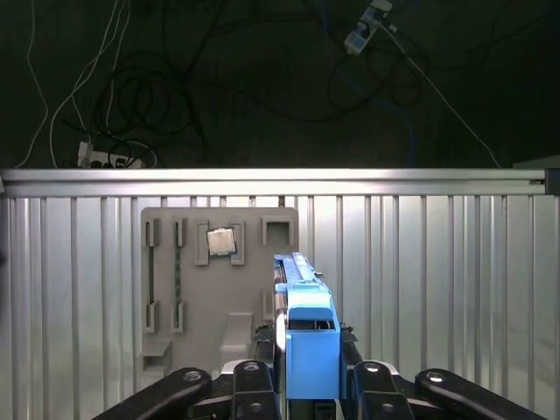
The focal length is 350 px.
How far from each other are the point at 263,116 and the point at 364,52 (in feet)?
1.466

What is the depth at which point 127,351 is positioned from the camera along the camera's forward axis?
46.3 cm

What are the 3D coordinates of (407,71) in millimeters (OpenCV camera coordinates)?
(478, -536, 1289)

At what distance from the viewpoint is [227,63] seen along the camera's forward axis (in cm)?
126.3

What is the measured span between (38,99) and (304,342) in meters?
1.521

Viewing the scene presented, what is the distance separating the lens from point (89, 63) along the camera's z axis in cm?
126.1

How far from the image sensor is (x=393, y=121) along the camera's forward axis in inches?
50.87

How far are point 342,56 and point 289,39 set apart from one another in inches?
8.13

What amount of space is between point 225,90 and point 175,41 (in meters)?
0.256

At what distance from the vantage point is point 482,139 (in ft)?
4.275

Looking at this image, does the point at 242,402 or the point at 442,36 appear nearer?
the point at 242,402

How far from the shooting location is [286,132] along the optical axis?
128.0 centimetres

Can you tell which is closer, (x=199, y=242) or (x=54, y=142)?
(x=199, y=242)

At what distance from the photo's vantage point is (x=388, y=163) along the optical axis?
1.296 metres

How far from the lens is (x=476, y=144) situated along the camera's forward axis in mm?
1303

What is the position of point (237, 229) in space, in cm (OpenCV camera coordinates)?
(-5.5, 2.0, 45.4)
